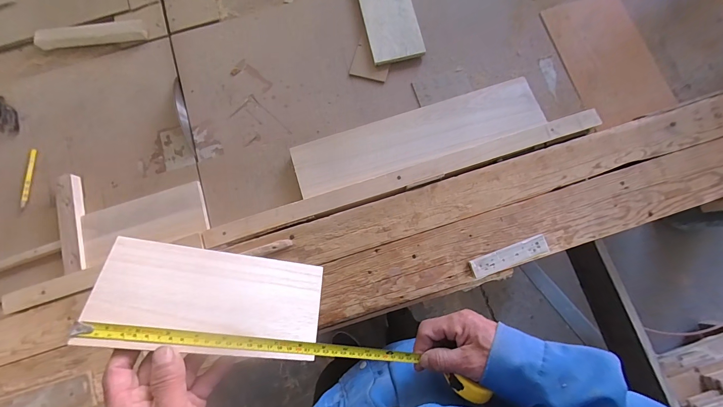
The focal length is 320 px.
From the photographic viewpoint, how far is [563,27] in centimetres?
60.0

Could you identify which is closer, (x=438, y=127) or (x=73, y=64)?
(x=438, y=127)

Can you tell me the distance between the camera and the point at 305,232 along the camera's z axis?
52.6 centimetres

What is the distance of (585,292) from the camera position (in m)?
0.619

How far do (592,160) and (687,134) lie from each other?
13.7 centimetres

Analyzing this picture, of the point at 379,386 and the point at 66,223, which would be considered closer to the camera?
the point at 379,386

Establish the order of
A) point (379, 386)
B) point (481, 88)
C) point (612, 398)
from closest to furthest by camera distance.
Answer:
point (612, 398) → point (379, 386) → point (481, 88)

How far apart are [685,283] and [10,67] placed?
1.992 meters

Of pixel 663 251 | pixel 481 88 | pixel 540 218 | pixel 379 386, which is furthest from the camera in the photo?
pixel 663 251

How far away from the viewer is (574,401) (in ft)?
0.969

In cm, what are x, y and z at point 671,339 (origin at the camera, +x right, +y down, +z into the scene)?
(122.0, 53.3, 125.5)

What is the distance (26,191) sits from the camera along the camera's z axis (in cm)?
58.3

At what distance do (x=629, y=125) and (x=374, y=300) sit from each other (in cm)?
49.9

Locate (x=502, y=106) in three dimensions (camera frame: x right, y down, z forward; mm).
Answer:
(245, -168, 555)

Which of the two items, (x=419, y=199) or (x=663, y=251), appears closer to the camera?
(x=419, y=199)

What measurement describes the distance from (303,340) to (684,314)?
151.5 centimetres

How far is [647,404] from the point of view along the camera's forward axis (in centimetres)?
30.7

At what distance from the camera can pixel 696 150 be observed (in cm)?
48.5

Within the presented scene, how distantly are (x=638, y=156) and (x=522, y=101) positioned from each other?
197 mm

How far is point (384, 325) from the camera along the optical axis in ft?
3.972

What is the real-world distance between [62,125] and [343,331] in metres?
1.017

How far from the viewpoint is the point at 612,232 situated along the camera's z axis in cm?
50.4

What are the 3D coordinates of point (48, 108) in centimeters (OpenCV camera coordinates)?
(-59.6, -18.0, 60.7)
